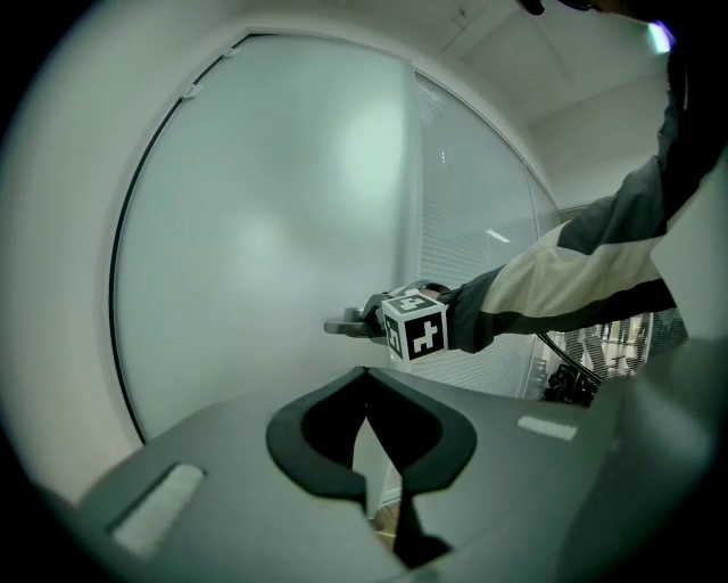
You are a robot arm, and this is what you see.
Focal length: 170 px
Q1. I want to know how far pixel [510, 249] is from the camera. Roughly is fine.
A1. 726 mm

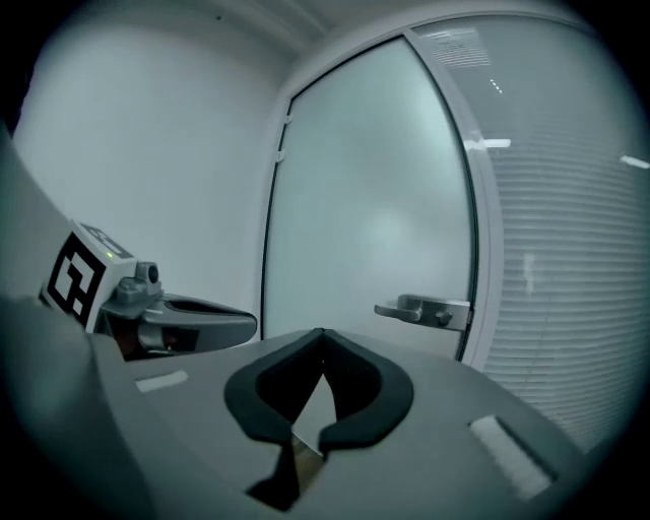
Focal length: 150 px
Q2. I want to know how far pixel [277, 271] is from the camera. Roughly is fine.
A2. 702 mm

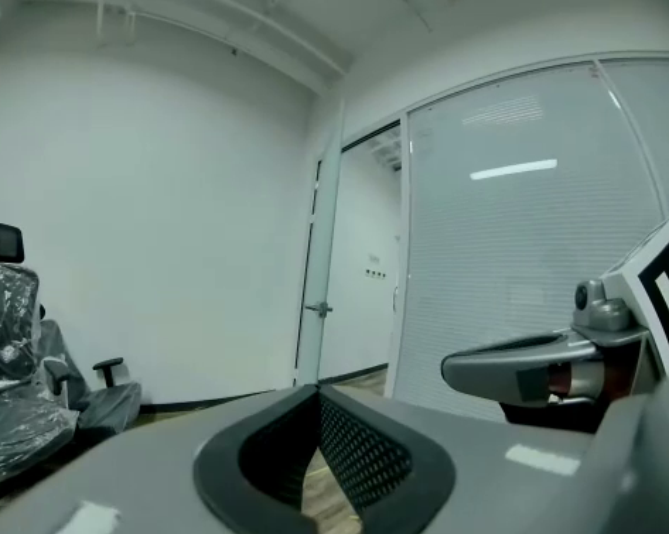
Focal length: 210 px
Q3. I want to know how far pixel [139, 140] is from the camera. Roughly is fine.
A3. 1002 mm

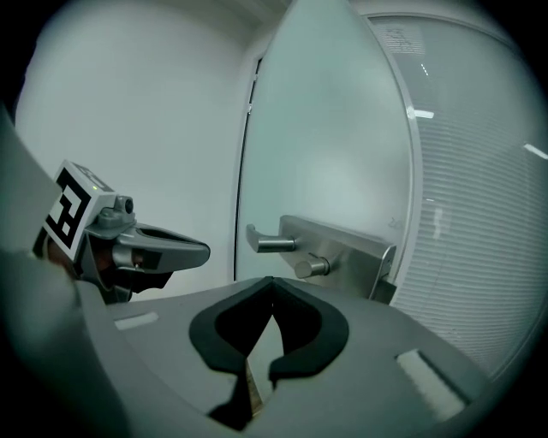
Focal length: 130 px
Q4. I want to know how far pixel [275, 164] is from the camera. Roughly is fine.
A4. 622 mm

